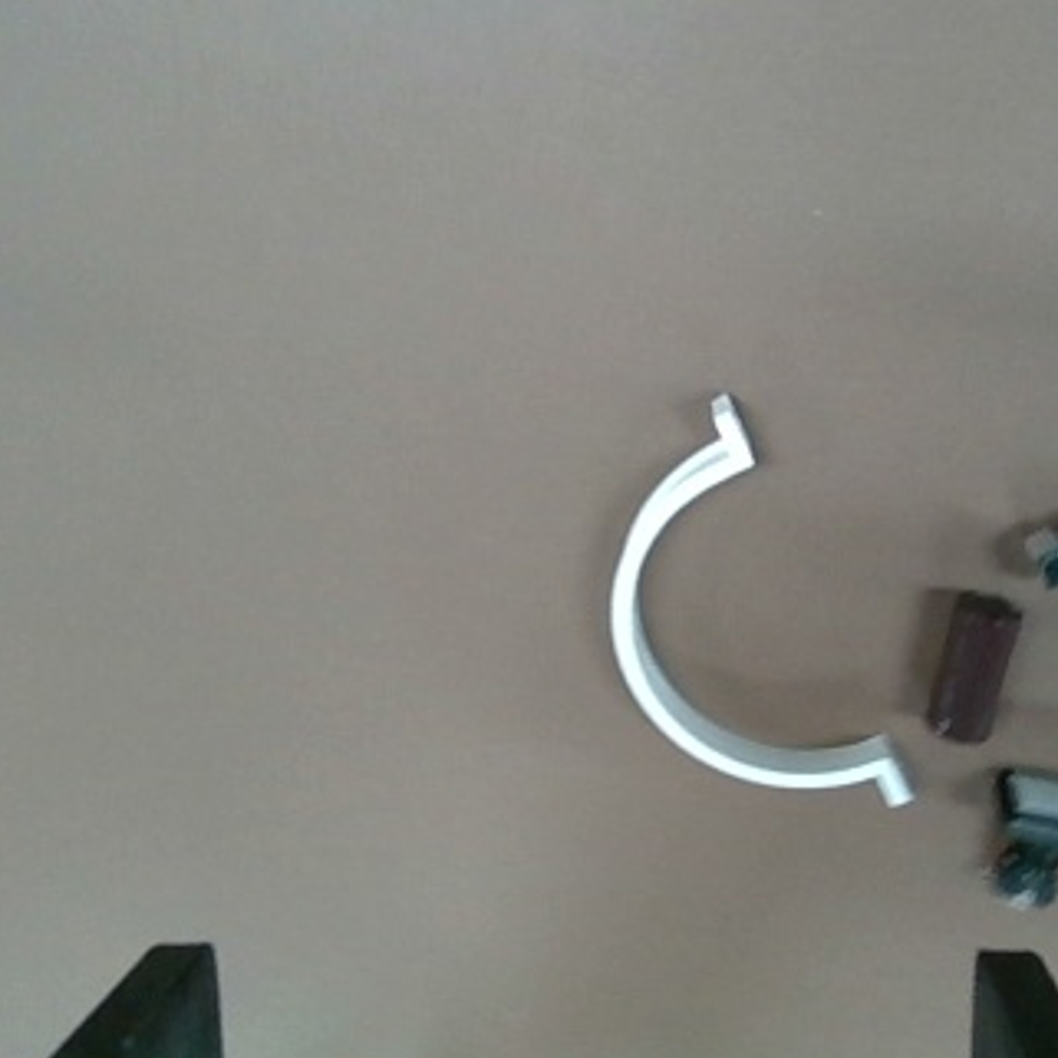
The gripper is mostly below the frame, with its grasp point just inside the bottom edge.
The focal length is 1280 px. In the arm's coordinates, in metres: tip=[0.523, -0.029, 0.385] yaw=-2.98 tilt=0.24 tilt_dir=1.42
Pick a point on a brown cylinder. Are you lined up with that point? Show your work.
Brown cylinder: pixel (983, 621)
Going straight down, the gripper lands at: (718, 399)
Offset right in the image ≈ 0.112 m
Offset up in the image ≈ -0.092 m
Image right, in the arm's axes = (cos(yaw), sin(yaw)) = (cos(-2.98), sin(-2.98)) = (-0.987, -0.161)
Image up, in the arm's axes = (-sin(yaw), cos(yaw)) = (0.161, -0.987)
Move = offset right * image right + offset up * image up = 0.112 * (-0.987, -0.161) + (-0.092) * (0.161, -0.987) = (-0.125, 0.073) m
Target = tip + move = (0.523, -0.029) + (-0.125, 0.073) = (0.398, 0.044) m
Length of the move = sqrt((-0.125)^2 + 0.073^2) = 0.145 m
Lined up (within 0.02 m)? 0.145 >= 0.02, so no
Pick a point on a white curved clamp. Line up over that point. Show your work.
White curved clamp: pixel (756, 763)
Going straight down, the gripper lands at: (718, 399)
Offset right in the image ≈ 0.015 m
Offset up in the image ≈ -0.165 m
Image right, in the arm's axes = (cos(yaw), sin(yaw)) = (cos(-2.98), sin(-2.98)) = (-0.987, -0.161)
Image up, in the arm's axes = (-sin(yaw), cos(yaw)) = (0.161, -0.987)
Move = offset right * image right + offset up * image up = 0.015 * (-0.987, -0.161) + (-0.165) * (0.161, -0.987) = (-0.041, 0.160) m
Target = tip + move = (0.523, -0.029) + (-0.041, 0.160) = (0.482, 0.131) m
Length of the move = sqrt((-0.041)^2 + 0.160^2) = 0.165 m
Lined up to begin with (within 0.02 m)? 0.165 >= 0.02, so no
